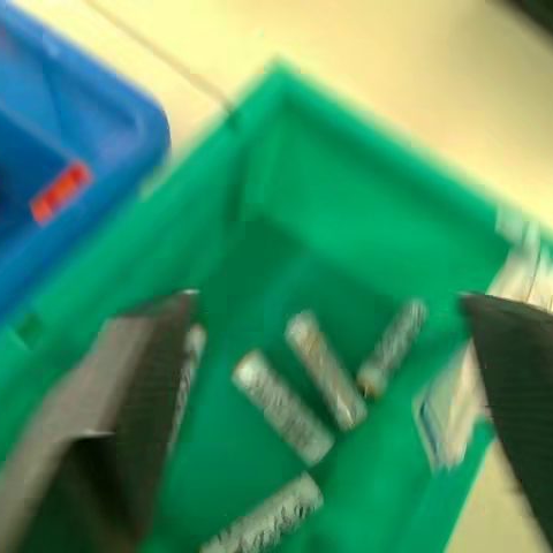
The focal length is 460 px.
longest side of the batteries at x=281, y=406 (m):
0.05
